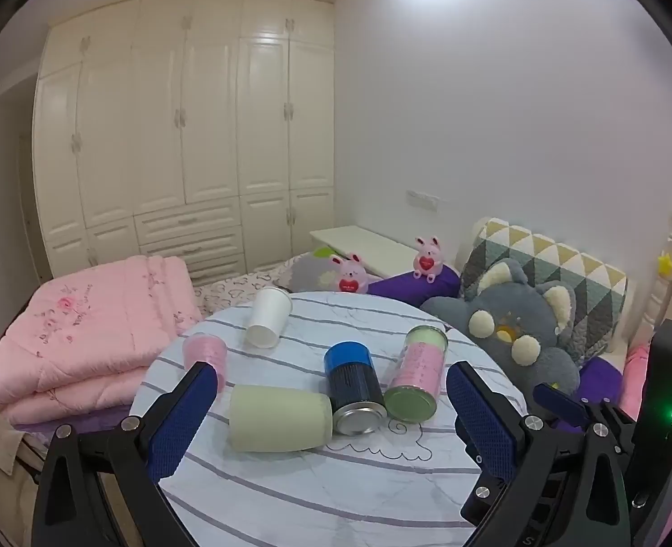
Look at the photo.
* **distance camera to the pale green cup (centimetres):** 24.2
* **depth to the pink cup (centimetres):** 33.4
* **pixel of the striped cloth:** (x=318, y=492)
